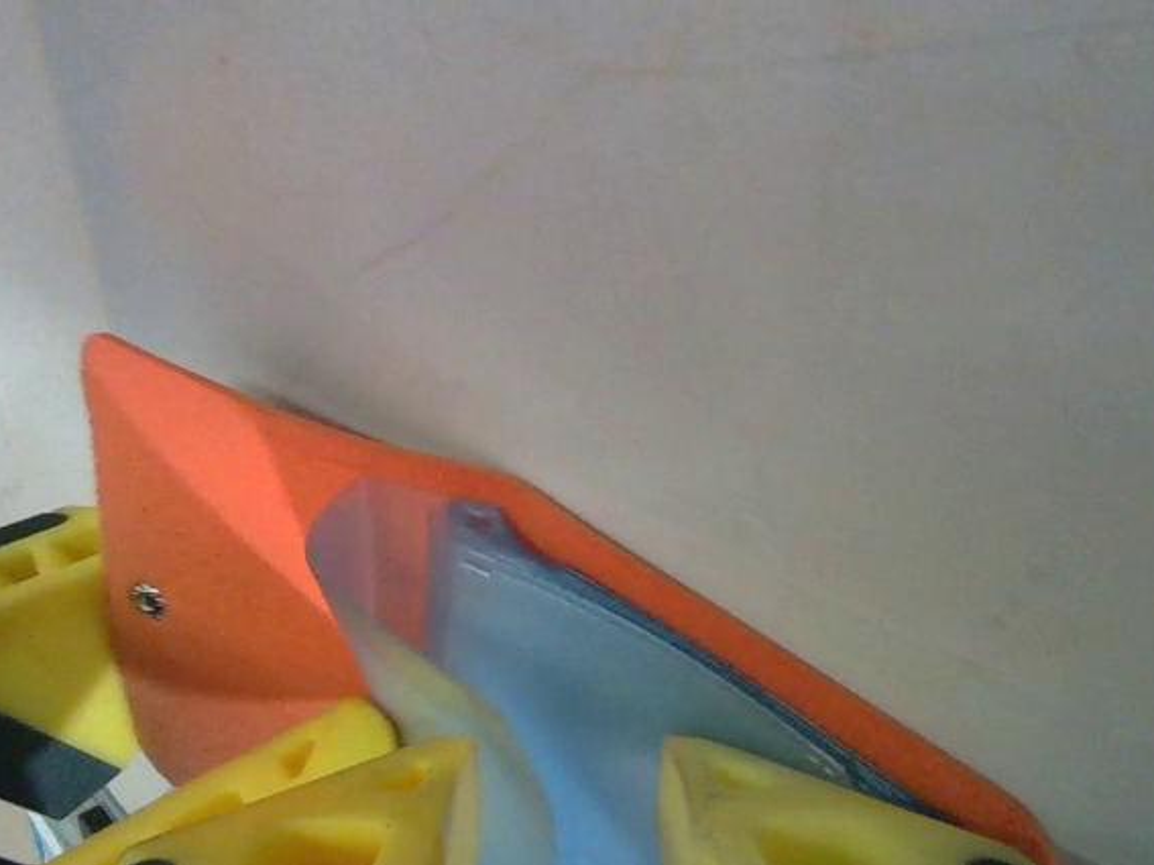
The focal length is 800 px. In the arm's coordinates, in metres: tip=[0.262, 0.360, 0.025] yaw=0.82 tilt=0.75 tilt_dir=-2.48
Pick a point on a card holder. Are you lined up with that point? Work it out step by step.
Card holder: pixel (200, 509)
Spot straight below the gripper: (610, 747)
Gap right in the picture ~ -0.073 m
Gap up in the picture ~ 0.015 m
Picture right, in the arm's axes = (cos(yaw), sin(yaw)) = (cos(0.82), sin(0.82)) = (0.682, 0.731)
Picture up, in the arm's axes = (-sin(yaw), cos(yaw)) = (-0.731, 0.682)
Move = gap right * picture right + gap up * picture up = -0.073 * (0.682, 0.731) + 0.015 * (-0.731, 0.682) = (-0.061, -0.043) m
Target = tip + move = (0.262, 0.360) + (-0.061, -0.043) = (0.201, 0.317) m
Length of the move = sqrt((-0.061)**2 + (-0.043)**2) = 0.075 m
Lined up (within 0.02 m)? 0.075 >= 0.02, so no
